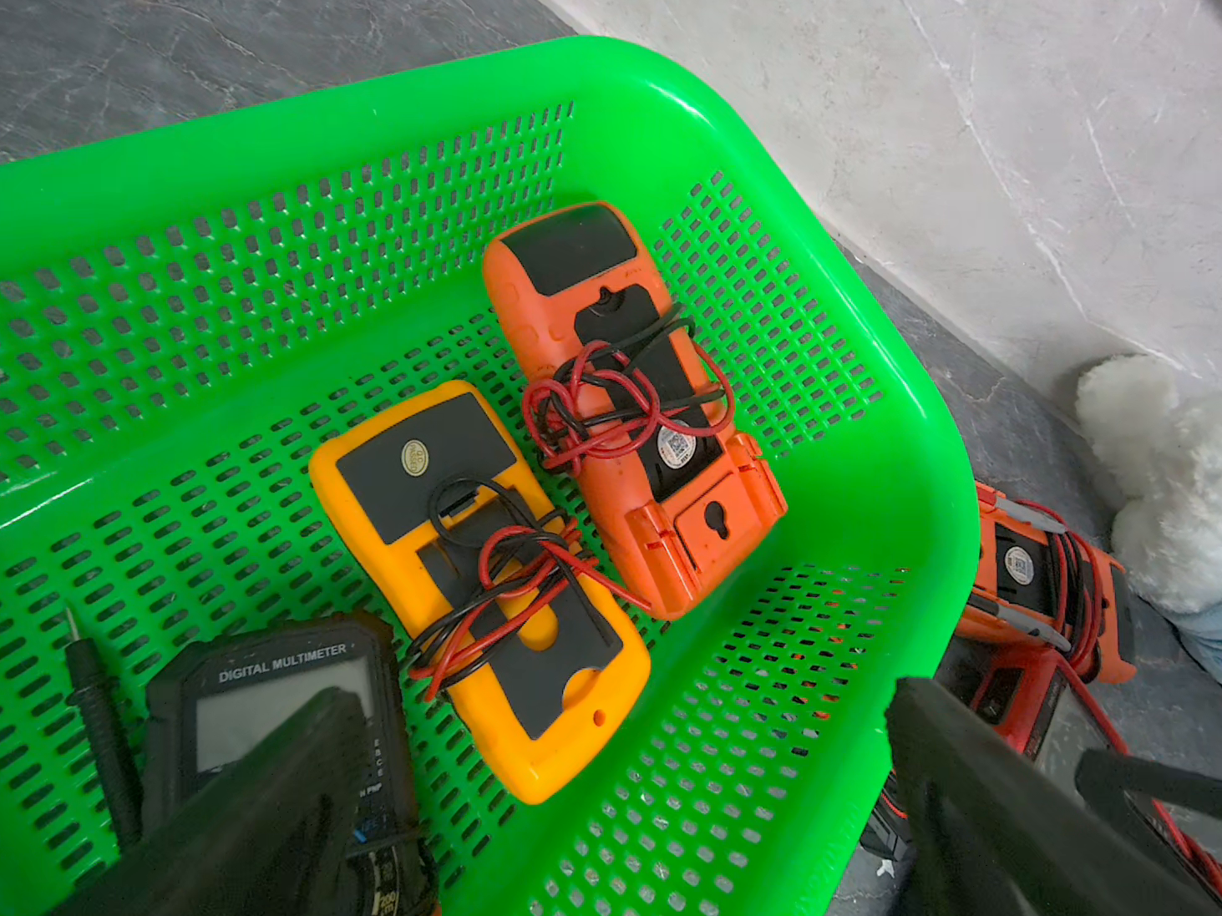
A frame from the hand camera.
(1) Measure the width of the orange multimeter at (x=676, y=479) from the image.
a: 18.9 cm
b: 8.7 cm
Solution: b
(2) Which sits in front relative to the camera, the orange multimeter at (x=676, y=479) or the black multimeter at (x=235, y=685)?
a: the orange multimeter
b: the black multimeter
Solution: b
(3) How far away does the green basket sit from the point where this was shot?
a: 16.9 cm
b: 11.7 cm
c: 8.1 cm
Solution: a
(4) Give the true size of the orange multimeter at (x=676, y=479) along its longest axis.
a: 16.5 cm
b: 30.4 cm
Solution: a
